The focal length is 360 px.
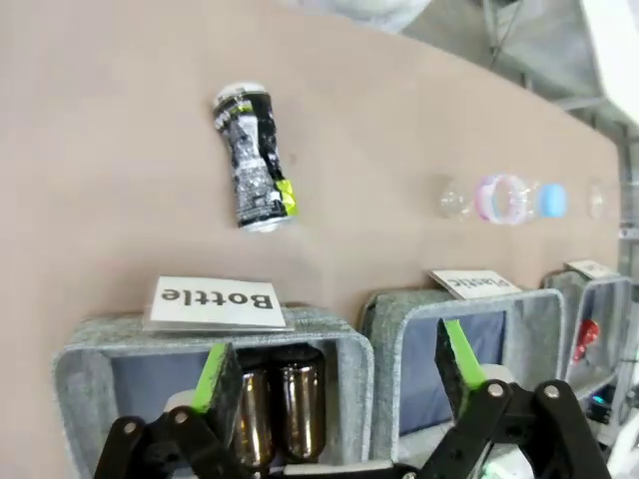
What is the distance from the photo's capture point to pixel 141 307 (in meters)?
0.312

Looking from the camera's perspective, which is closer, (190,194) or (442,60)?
(190,194)

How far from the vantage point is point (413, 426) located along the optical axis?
444 mm

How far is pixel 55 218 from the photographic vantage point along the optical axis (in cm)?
27.3

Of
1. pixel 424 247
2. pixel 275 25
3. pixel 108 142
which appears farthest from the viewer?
pixel 424 247

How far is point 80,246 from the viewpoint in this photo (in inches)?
11.23

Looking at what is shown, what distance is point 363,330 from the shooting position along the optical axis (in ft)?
1.307

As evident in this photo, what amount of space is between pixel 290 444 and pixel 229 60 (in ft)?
1.312

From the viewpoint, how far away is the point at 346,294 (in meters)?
0.400

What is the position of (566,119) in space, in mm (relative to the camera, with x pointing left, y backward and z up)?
(-502, -586, 257)

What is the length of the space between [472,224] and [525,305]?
15.3 cm

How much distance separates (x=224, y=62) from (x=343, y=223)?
215 mm

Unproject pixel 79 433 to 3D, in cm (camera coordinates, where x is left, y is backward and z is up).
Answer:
(21.8, -24.2, -17.0)

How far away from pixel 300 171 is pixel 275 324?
0.535 feet

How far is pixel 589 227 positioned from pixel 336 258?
2.022 ft

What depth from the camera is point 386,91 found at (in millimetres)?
408

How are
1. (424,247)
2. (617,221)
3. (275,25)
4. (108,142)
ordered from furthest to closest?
(617,221), (424,247), (275,25), (108,142)

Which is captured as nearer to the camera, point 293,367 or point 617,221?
point 293,367

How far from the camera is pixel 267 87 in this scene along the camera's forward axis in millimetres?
350

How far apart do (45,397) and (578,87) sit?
2558 mm

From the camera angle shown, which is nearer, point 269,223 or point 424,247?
point 269,223

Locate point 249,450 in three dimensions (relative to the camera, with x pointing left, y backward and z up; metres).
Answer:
(0.071, -0.316, -0.205)

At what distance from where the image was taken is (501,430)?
0.310ft
